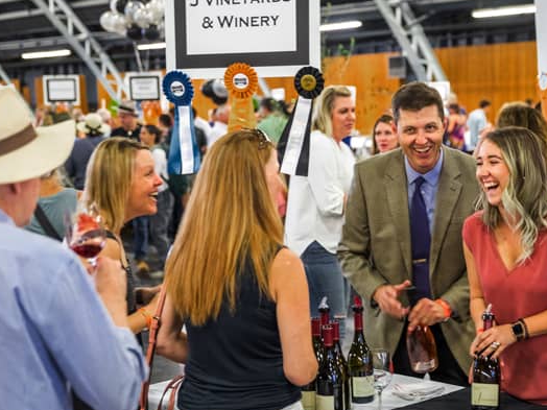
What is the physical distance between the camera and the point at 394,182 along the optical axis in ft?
9.87

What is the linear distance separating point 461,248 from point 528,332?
0.66 m

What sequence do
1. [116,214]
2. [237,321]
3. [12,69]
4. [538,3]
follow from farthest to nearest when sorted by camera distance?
[12,69] → [538,3] → [116,214] → [237,321]

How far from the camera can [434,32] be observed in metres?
16.5

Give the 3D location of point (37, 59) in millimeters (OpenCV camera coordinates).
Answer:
(-5939, -3650, 22451)

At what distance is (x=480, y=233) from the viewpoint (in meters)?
2.49

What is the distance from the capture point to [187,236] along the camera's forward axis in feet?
6.89

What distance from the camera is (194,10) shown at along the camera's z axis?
10.5 ft

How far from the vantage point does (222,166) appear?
206cm

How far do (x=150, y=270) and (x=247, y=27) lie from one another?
6.09m

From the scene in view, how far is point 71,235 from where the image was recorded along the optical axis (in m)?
1.74

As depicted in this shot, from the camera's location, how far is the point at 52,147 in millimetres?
1523

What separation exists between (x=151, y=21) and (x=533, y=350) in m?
10.9

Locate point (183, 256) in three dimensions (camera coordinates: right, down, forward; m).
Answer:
(-0.21, 0.12, 2.09)

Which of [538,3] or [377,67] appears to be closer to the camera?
[538,3]

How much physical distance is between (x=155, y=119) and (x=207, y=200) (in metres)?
11.5

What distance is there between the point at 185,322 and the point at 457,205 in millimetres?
1206

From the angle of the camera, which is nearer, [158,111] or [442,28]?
[158,111]

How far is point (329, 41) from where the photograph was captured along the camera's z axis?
1738 centimetres

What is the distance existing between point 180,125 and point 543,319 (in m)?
1.60

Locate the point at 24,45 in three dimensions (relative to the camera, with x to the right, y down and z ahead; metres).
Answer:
(-5.74, -3.69, 20.64)

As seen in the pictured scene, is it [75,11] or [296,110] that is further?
[75,11]

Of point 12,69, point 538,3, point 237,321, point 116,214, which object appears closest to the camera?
point 237,321
